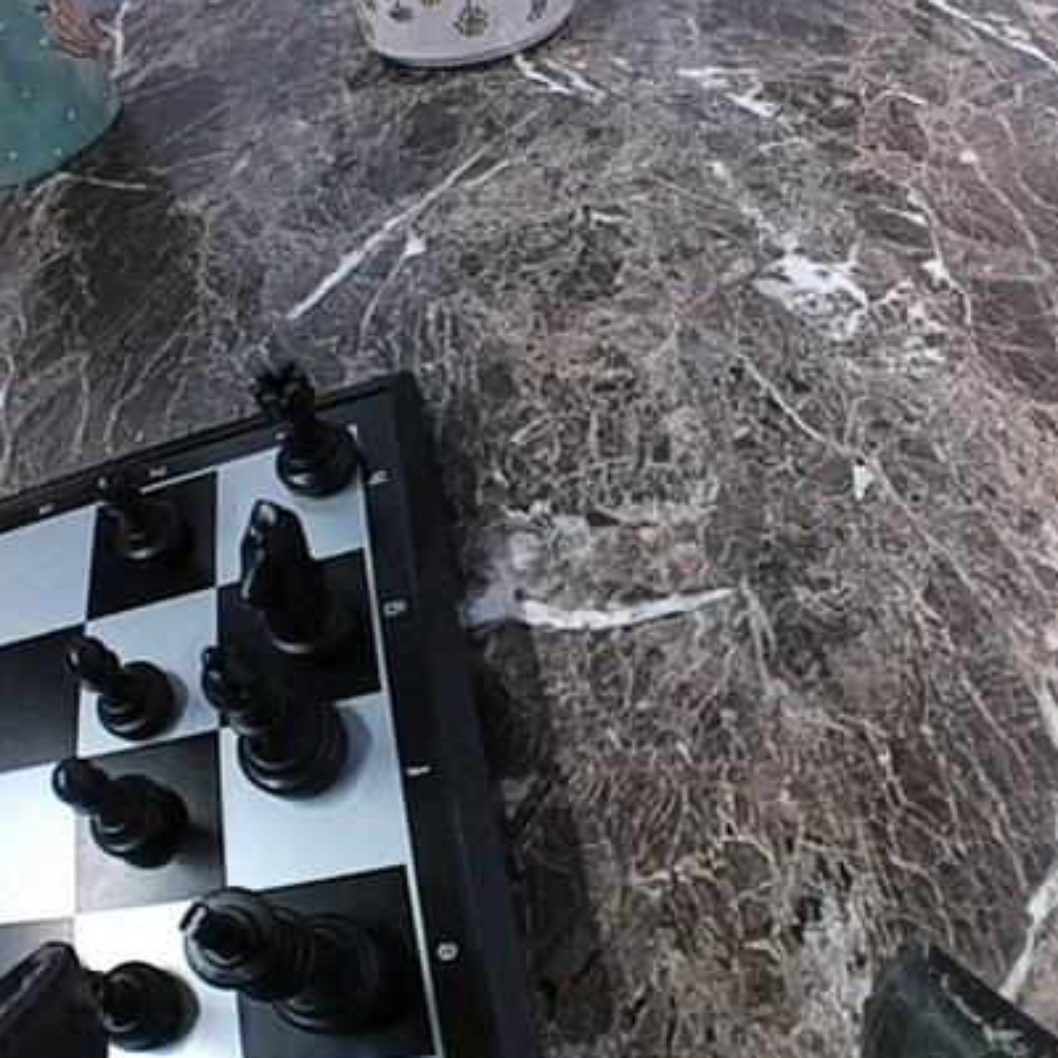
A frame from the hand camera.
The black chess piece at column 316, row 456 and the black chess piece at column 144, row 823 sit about 7.9 cm from each other.
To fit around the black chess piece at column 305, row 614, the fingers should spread 1.4 cm.
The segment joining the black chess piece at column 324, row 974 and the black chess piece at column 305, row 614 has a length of 6.2 cm.
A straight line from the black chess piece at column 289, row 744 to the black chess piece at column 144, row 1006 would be 5.0 cm long.
